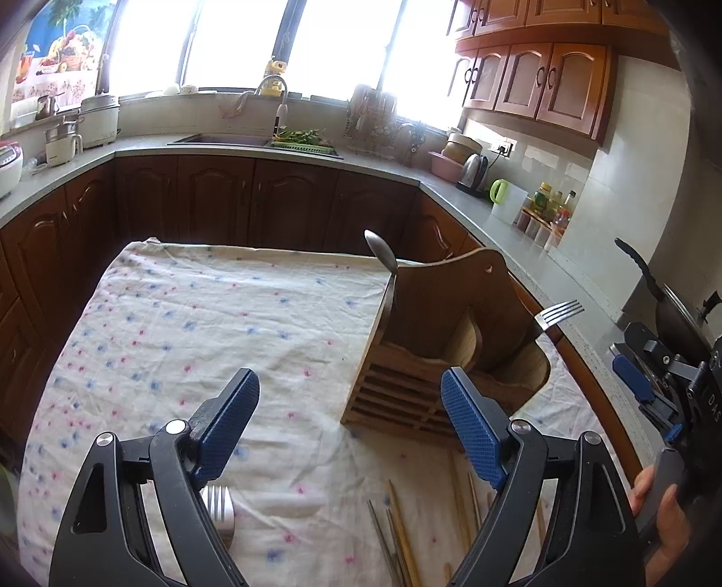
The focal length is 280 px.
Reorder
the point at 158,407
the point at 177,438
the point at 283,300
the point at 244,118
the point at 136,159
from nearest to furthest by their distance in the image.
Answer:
the point at 177,438
the point at 158,407
the point at 283,300
the point at 136,159
the point at 244,118

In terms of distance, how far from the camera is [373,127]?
1287 millimetres

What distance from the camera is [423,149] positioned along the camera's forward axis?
1463 mm

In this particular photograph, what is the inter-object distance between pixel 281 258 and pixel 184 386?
259 mm

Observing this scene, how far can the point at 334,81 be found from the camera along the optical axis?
1.368 meters

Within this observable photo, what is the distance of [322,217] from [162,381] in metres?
1.061

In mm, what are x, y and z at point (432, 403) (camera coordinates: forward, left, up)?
(209, -59, -89)

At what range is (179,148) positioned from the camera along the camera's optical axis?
844 mm

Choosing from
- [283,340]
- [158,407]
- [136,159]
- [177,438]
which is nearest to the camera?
[177,438]

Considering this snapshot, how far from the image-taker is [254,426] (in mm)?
218

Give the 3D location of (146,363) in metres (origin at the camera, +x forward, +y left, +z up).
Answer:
(0.223, 0.224, -0.073)

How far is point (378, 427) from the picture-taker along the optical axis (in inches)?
9.52

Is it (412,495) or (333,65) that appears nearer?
(412,495)

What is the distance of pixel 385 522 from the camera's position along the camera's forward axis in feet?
0.574

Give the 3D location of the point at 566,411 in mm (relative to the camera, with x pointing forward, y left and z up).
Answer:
(320, -323, -181)

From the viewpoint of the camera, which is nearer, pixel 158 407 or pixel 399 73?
pixel 158 407

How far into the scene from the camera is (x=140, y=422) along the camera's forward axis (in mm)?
173

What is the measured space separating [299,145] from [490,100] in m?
0.943

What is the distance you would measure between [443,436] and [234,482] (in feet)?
0.626

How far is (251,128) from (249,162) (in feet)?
1.779

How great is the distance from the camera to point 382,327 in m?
0.180

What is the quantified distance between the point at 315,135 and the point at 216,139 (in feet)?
1.920
